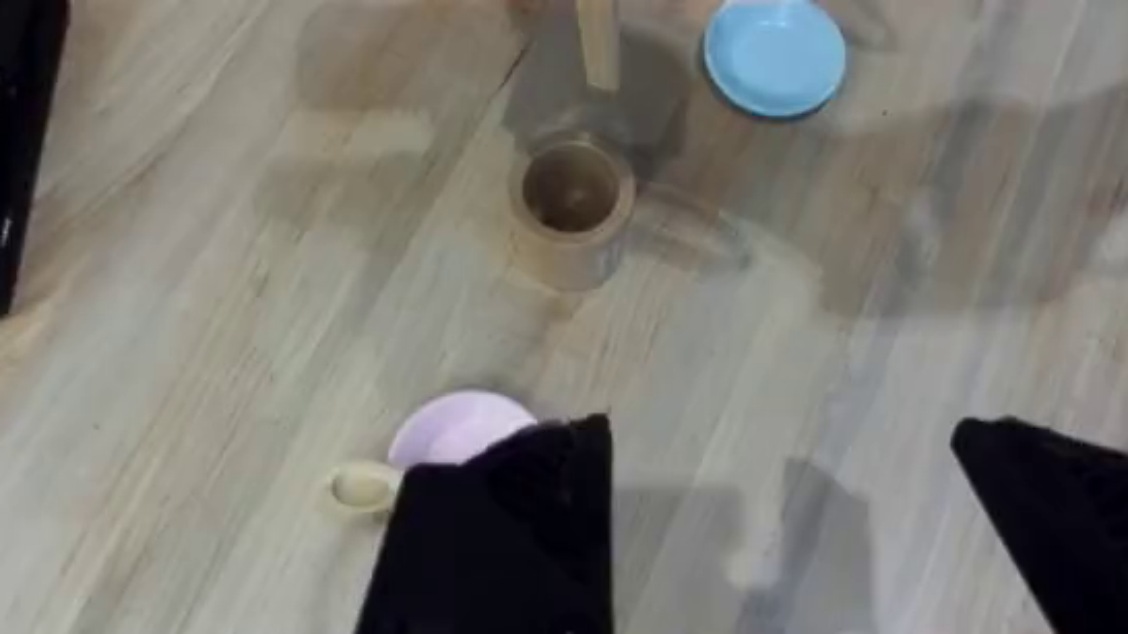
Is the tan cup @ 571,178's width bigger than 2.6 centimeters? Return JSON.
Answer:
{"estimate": true}
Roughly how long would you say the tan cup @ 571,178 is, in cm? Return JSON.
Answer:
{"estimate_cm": 7.4}
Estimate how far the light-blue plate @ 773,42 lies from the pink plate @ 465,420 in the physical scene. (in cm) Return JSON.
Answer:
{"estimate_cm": 27.1}
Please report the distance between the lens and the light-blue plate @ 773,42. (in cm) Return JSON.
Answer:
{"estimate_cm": 42.3}
